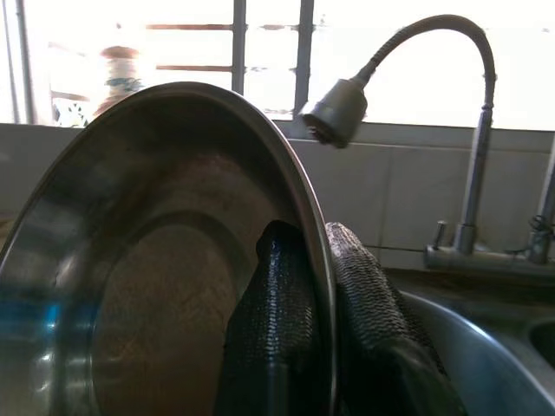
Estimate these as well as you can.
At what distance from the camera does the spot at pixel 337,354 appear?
The spot at pixel 337,354 sits about 6.5 cm away.
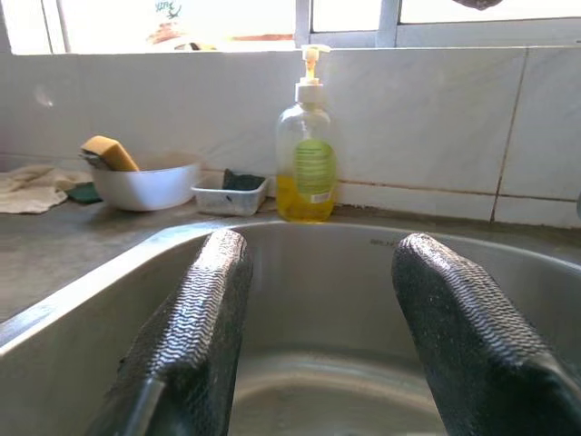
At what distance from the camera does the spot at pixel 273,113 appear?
The spot at pixel 273,113 sits about 47.5 cm away.
